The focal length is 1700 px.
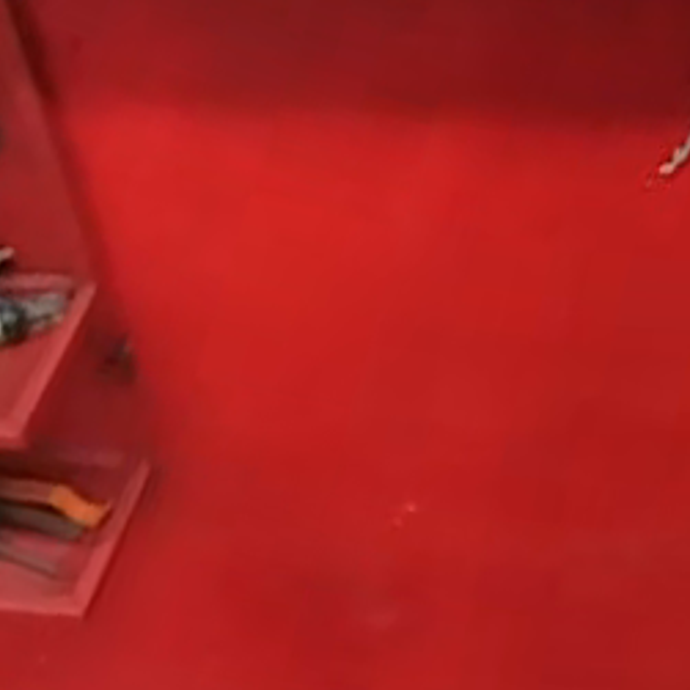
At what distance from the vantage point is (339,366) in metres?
1.315

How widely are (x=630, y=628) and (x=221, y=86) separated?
2.084ft

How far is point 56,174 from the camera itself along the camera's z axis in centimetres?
126.4

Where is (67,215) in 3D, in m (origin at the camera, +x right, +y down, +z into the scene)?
(-0.207, -0.097, 1.287)

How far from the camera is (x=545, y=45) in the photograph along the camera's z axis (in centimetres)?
103.3

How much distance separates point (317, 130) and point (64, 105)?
19.8 cm

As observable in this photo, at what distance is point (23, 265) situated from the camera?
1.325m

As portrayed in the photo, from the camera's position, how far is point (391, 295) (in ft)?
4.097

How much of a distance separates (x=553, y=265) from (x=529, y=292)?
30 mm

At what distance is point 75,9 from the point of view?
113.9 centimetres

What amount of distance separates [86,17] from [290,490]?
457 mm

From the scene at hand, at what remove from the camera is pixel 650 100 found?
3.531 feet

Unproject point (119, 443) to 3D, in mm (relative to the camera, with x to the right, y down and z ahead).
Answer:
(-185, 81, 1425)

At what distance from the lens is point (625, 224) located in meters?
1.187

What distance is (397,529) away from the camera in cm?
141.3

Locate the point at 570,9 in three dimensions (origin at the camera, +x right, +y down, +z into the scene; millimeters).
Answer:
(133, -199, 996)

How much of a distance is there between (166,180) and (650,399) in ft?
1.339
